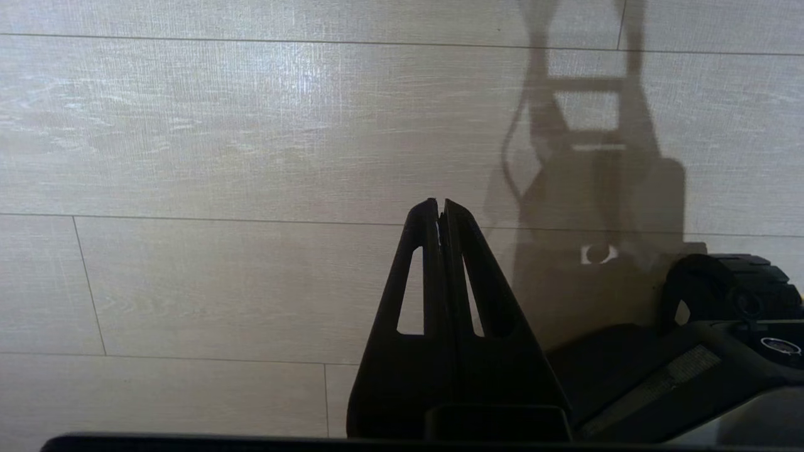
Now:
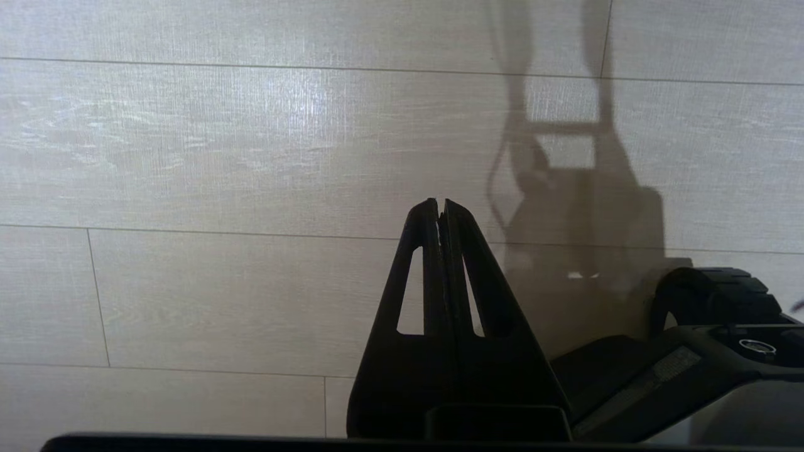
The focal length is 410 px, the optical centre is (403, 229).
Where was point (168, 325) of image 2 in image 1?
[163, 314]
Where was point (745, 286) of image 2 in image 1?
[764, 275]
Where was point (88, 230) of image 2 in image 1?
[73, 217]
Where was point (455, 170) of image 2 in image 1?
[458, 152]
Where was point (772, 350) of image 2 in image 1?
[797, 351]
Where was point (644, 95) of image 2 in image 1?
[664, 68]
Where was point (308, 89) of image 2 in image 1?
[299, 65]
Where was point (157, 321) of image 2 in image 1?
[152, 310]
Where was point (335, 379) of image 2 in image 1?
[335, 366]
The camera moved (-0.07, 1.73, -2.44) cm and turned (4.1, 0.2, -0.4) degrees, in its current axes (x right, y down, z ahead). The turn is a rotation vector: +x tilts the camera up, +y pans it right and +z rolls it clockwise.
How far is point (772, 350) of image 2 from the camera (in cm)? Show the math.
Same point in image 1: (797, 351)
Lens distortion: small
With the camera's turn undone = (797, 351) rotated by (-4.1, -0.2, 0.4) degrees = (803, 386)
Disparity in y = 386 - 350 = 36 px
Pixels from centre = 386 - 229 = 157 px
Depth = (focal length × move down - pixels from centre × move ahead) / disparity = (410 × 1.73 - 157 × (-2.44)) / 36 = (709.3 - (-383.08)) / 36 = 1092.38 / 36 = 30.3 cm
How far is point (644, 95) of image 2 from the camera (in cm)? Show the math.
Same point in image 1: (664, 68)
Lens distortion: small
With the camera's turn undone = (664, 68) rotated by (-4.1, -0.2, 0.4) degrees = (657, 103)
Disparity in x = 657 - 644 = 13 px
Pixels from centre = 657 - 403 = 254 px
Depth = (focal length × move right - pixels from centre × move ahead) / disparity = (410 × (-0.07) - 254 × (-2.44)) / 13 = (-28.7 - (-619.76)) / 13 = 591.06 / 13 = 45.5 cm
